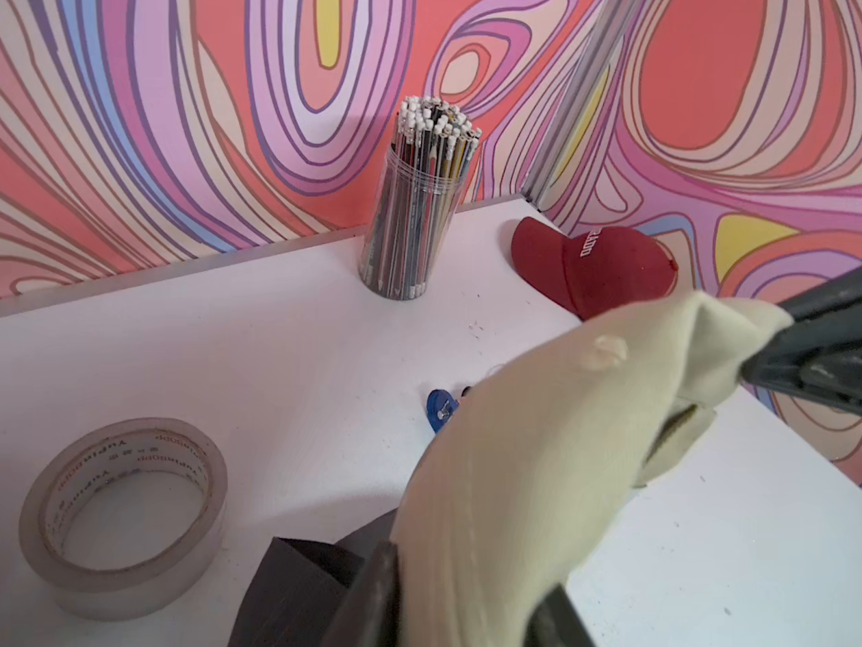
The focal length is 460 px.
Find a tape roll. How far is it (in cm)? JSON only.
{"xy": [142, 445], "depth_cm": 29.6}
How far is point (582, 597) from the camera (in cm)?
35.9
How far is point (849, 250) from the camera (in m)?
0.577
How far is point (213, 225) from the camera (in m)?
0.485
